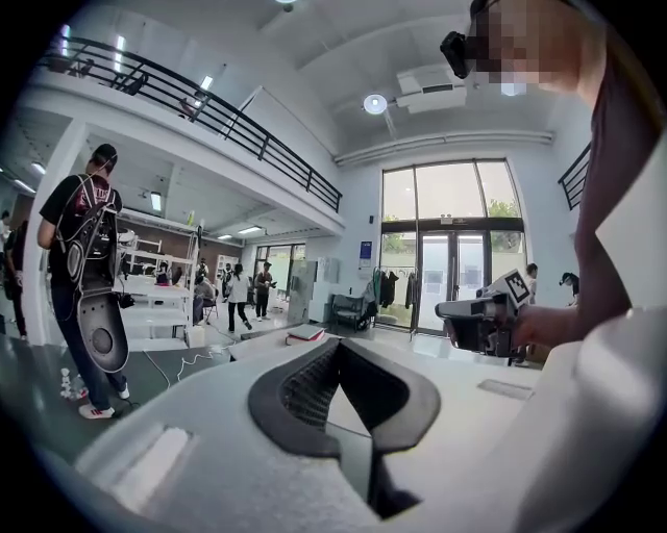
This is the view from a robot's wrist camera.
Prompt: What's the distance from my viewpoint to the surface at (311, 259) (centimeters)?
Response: That's 475.0 centimeters.

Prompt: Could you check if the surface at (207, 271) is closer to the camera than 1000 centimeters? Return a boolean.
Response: True

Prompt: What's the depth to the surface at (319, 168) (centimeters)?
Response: The camera is 377.3 centimeters from the surface at (319, 168).

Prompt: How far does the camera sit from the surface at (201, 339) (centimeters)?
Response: 186.0 centimeters.

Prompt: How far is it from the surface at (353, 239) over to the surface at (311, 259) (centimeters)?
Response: approx 149.2 centimeters

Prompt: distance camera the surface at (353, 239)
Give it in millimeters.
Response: Approximately 4056 millimeters.

